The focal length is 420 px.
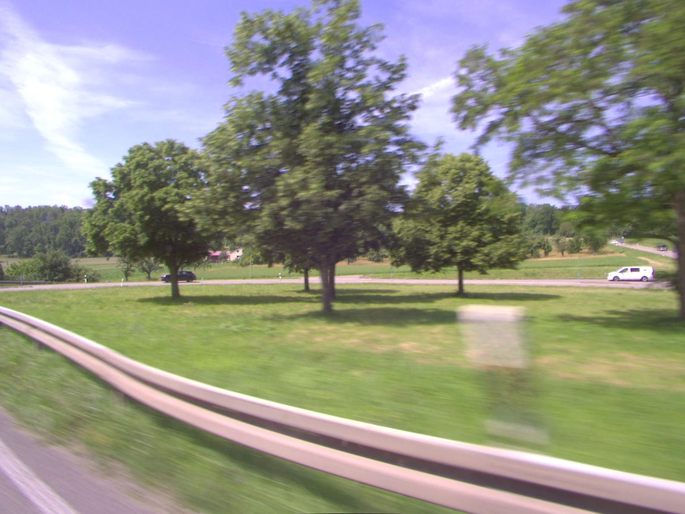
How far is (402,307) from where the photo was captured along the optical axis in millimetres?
23949

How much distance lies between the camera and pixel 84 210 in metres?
28.6

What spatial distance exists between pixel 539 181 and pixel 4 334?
47.8 ft

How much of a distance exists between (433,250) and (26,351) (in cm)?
2845

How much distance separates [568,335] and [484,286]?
130 ft

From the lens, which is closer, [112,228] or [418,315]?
[418,315]

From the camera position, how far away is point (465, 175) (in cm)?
3392

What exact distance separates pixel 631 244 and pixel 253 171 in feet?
53.4

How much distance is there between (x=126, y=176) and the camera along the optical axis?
27085 mm

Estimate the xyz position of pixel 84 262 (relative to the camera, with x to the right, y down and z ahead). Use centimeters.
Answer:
(-4142, 93, 6800)

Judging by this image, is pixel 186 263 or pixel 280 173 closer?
pixel 280 173

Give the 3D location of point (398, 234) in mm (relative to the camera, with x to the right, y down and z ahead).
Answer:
(4680, -1792, 35108)

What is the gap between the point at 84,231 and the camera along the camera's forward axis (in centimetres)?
2709

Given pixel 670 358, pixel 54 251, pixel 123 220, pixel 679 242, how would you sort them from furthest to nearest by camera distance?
pixel 54 251, pixel 123 220, pixel 679 242, pixel 670 358

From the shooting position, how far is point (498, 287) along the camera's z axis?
53008 mm

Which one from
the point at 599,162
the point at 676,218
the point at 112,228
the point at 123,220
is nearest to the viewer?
the point at 676,218

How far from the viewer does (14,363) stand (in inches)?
266

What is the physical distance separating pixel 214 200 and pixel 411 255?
2212 centimetres

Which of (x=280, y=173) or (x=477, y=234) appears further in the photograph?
(x=477, y=234)

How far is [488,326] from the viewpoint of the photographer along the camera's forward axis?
1453cm

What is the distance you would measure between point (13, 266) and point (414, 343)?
252 feet

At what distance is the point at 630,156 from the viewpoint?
11366 mm

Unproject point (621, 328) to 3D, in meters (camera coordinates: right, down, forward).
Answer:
(9.84, 2.41, 14.62)
